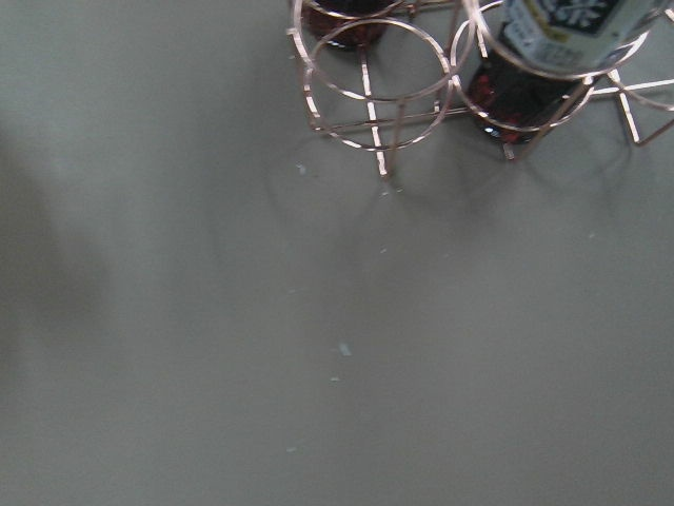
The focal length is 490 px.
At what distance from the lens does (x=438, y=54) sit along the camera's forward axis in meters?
0.356

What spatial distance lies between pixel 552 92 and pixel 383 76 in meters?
0.129

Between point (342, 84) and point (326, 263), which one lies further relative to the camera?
point (342, 84)

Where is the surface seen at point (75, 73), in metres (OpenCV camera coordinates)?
(-0.195, -0.136, 0.363)

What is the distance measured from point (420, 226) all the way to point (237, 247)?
0.417 feet

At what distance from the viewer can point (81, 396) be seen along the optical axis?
1.064 ft

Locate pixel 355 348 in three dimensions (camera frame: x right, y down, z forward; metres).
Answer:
(0.012, 0.061, 0.324)

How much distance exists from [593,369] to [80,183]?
1.222 ft

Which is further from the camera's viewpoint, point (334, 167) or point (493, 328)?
point (334, 167)

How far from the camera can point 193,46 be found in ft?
1.197

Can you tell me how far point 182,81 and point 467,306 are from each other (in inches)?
10.22

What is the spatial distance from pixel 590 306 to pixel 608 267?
1.17 inches

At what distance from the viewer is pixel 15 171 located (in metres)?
0.352

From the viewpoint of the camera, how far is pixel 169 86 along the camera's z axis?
0.360 metres

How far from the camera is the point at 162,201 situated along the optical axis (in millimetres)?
345

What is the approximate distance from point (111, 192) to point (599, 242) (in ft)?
1.118

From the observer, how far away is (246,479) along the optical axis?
31.3 centimetres

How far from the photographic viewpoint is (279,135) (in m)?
0.351

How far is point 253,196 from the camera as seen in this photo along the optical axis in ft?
1.129

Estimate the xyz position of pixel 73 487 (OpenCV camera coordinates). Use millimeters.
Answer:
(-171, 150, 315)
